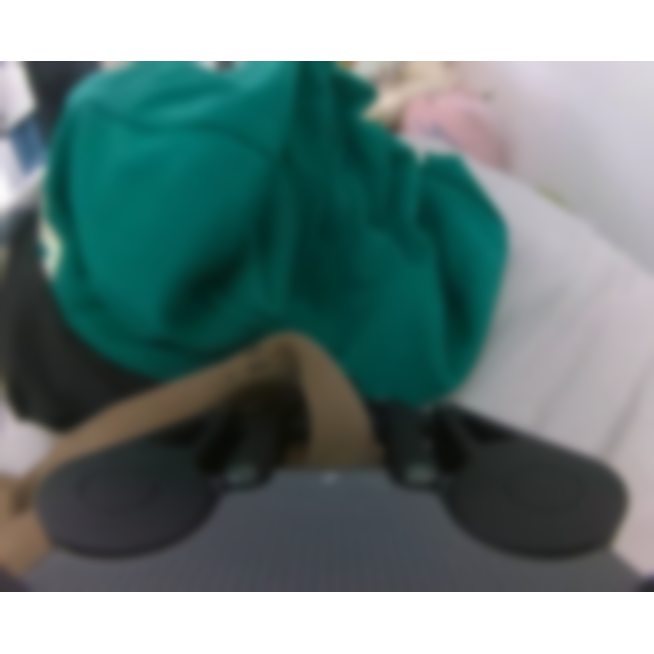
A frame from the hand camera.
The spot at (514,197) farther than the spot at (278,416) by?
24.0 cm
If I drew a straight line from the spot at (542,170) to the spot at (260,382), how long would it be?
159.4 cm
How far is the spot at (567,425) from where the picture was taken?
15.0 cm
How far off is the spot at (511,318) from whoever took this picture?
21.3 cm
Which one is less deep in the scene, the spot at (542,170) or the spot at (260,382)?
the spot at (260,382)
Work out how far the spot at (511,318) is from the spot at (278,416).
20.6 cm
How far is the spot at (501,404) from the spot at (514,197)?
29.3 cm
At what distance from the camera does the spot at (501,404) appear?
17.4 cm
